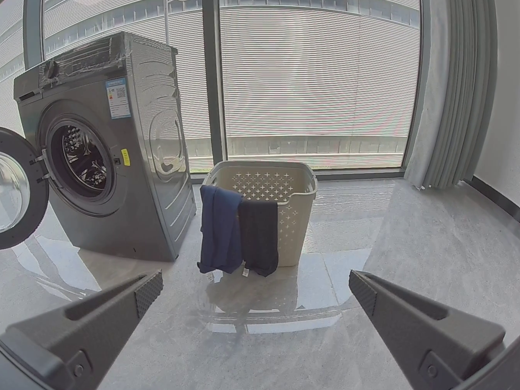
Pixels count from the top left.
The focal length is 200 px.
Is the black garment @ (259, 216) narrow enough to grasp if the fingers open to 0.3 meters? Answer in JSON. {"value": true}
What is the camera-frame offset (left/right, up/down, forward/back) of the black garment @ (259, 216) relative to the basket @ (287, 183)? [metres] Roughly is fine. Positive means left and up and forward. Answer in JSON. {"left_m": 0.13, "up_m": -0.09, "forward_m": -0.23}
